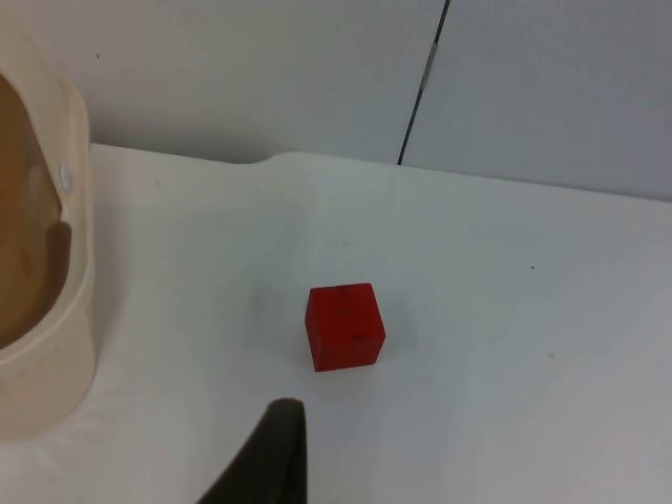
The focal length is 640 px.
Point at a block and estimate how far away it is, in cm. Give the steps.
Pixel: (345, 327)
Opposite edges: (339, 286), (351, 368)
Span in pixels = √((351 − 339)² + (368 − 286)²) = 83 px
Actual span ≈ 6.7 cm
Distance from the camera = focal length × actual span ÷ span in pixels = 640 × 6.7 ÷ 83 = 51.7 cm
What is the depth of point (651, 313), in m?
0.59
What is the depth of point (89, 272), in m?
0.38
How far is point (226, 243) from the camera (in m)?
0.57
